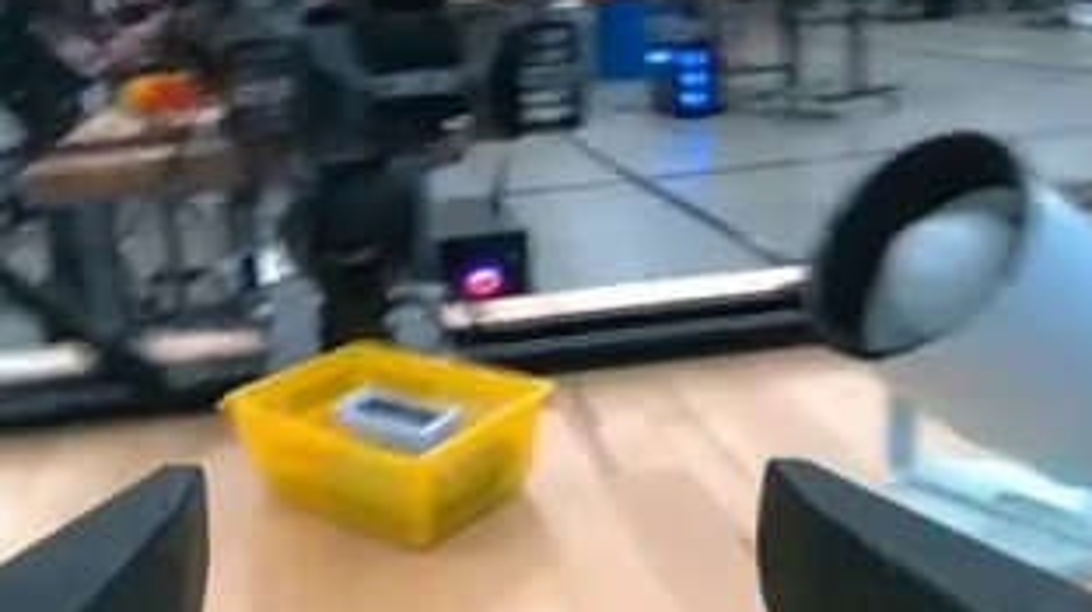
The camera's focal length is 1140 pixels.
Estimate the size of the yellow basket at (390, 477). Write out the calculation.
Real size ≈ 17.1 cm
Edge pixels: (221, 407), (525, 473)
Size in pixels = √((525 − 221)² + (473 − 407)²) = 311 px
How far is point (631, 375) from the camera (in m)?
0.783
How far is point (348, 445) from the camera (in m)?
0.579
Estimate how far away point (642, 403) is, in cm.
73.3
